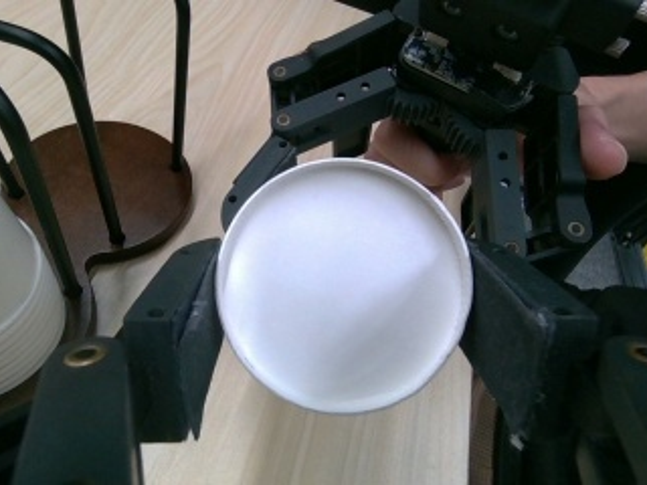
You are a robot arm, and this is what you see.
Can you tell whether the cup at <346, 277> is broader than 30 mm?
Yes.
